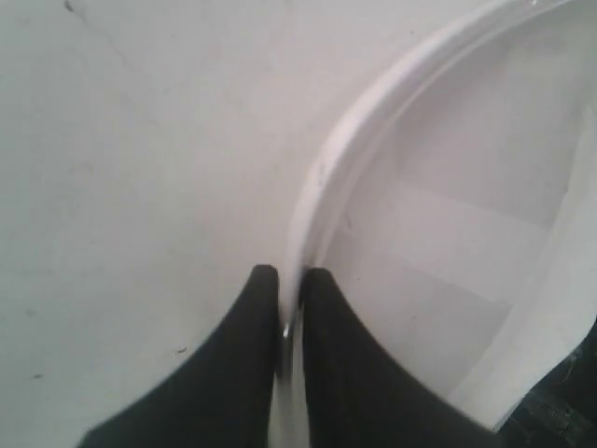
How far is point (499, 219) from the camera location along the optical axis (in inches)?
8.50

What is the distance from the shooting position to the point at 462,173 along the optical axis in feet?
0.607

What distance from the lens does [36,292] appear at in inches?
4.24

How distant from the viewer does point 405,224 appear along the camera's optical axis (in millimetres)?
178

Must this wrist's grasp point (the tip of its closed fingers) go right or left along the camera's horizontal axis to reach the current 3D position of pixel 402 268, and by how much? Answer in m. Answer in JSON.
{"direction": "right", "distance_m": 0.044}

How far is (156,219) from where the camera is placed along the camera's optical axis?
0.380 feet

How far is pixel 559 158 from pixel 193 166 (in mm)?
183

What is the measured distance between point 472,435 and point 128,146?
89 millimetres

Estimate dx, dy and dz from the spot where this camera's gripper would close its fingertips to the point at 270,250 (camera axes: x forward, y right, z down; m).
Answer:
(0.023, -0.007, -0.017)

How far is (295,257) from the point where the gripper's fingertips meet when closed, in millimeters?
31

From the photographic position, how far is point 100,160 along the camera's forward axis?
10.5 centimetres

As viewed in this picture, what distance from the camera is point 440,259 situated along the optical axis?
7.94 inches

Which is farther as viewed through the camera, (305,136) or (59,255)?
(305,136)

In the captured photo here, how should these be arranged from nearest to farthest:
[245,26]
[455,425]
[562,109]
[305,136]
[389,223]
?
[455,425], [245,26], [305,136], [389,223], [562,109]

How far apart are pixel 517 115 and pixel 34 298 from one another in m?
0.180

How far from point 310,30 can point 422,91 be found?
5.1 centimetres

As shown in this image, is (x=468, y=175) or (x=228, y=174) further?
(x=468, y=175)

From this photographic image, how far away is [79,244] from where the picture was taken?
0.109m

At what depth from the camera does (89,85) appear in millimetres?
99

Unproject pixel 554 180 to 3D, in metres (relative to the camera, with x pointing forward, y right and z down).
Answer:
(0.227, 0.126, -0.010)

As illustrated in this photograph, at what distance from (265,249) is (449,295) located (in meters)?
0.117

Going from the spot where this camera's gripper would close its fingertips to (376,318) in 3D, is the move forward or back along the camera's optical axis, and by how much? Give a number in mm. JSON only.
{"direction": "forward", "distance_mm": 67}

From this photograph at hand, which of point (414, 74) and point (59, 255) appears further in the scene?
point (414, 74)

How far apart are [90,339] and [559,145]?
20.8 cm

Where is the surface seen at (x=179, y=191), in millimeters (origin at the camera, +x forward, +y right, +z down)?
(117, -30, -3)

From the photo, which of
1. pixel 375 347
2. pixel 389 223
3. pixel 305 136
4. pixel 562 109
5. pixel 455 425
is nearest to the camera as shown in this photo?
pixel 455 425

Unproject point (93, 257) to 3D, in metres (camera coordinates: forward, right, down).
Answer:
(0.112, -0.049, 0.013)
